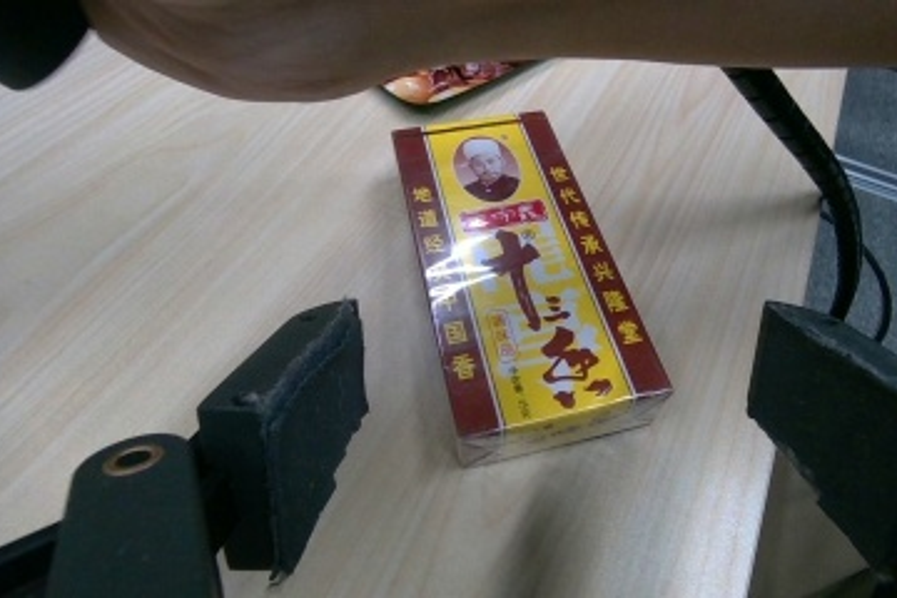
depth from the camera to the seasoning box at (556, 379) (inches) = 5.6
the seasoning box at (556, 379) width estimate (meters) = 0.056
